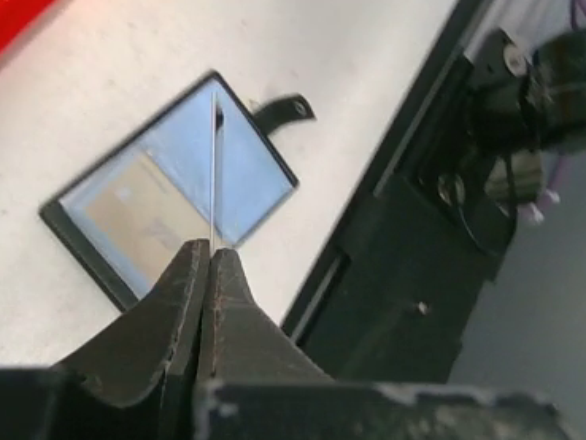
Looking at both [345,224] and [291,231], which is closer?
[291,231]

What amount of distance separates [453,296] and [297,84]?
0.724 feet

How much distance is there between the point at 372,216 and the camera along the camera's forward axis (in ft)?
1.643

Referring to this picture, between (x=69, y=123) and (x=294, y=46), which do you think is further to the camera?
(x=294, y=46)

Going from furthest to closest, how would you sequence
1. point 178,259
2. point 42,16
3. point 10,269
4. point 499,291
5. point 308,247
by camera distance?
1. point 499,291
2. point 308,247
3. point 42,16
4. point 10,269
5. point 178,259

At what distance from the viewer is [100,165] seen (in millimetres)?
372

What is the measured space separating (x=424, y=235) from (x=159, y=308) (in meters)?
0.446

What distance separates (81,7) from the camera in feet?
1.238

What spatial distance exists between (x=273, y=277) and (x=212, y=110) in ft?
0.405

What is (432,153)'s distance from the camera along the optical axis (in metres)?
0.531

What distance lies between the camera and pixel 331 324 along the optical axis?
46.6 centimetres

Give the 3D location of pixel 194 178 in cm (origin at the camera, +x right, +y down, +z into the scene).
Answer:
(-6.5, -2.7, 40.6)

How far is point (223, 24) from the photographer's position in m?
0.437

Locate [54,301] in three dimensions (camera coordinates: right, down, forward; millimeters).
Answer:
(-138, 47, 354)

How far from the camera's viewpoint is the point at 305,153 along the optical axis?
467mm

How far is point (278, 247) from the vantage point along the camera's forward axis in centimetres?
44.6

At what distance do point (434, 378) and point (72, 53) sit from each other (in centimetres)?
36.9

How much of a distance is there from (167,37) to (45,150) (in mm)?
116

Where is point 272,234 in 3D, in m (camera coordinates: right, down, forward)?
(-0.015, 0.010, 0.444)

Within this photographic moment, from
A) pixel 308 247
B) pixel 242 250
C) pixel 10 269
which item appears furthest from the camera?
pixel 308 247

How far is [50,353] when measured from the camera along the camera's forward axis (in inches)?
13.76

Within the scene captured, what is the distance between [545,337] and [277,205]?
1.037 feet

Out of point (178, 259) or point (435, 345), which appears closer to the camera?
point (178, 259)
